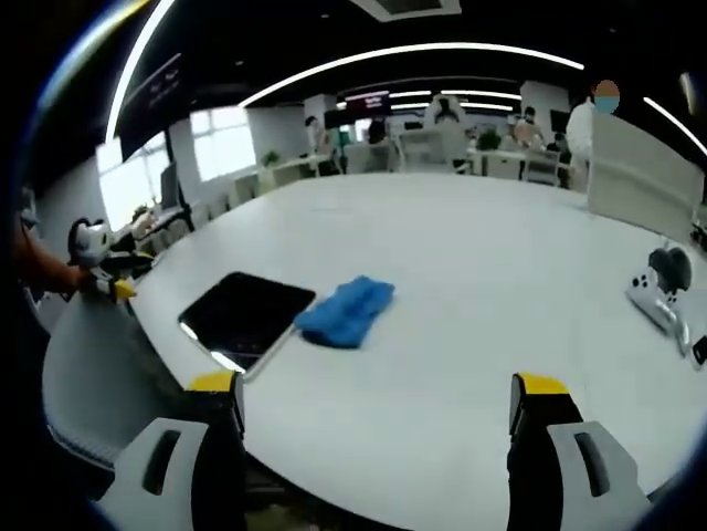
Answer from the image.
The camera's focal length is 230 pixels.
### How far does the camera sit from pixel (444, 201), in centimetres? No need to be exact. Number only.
63

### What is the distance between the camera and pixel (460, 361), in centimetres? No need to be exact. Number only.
21

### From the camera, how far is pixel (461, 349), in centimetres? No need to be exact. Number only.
22

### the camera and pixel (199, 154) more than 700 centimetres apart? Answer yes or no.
no

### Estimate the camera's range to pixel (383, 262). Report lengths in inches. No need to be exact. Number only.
15

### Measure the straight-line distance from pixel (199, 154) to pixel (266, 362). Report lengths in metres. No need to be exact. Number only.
5.33

